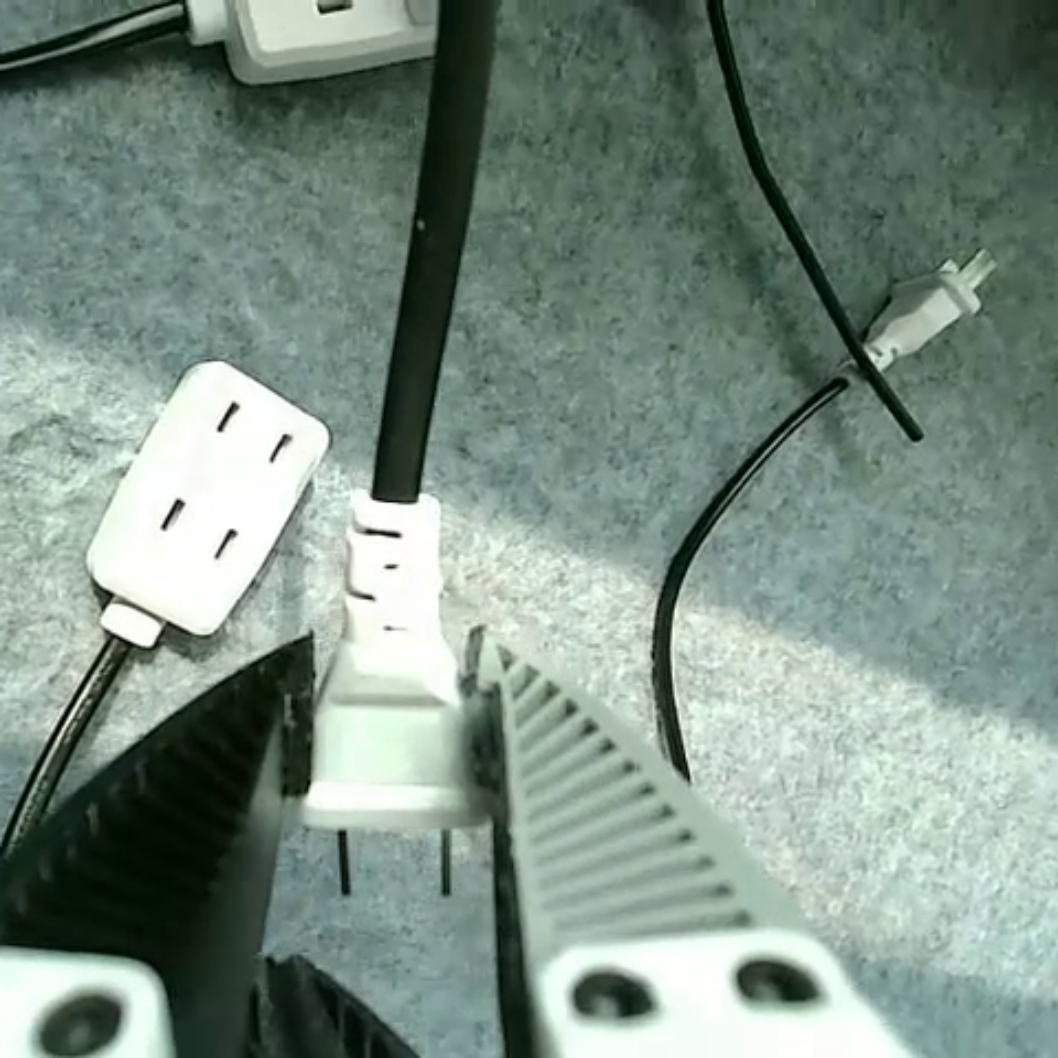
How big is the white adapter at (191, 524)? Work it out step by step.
Actual size ≈ 5.7 cm
Endpoints: (127, 640), (268, 388)
Size in pixels = √((268 - 127)² + (640 - 388)²) = 289 px
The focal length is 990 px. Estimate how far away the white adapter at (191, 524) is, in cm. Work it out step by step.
Distance = focal length · actual size / size in pixels = 990 · 5.7 / 289 = 19.5 cm
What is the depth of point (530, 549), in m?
0.244
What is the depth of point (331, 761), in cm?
12.4
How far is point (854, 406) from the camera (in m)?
0.278
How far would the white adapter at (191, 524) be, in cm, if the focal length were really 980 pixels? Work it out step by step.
Distance = focal length · actual size / size in pixels = 980 · 5.7 / 289 = 19.3 cm
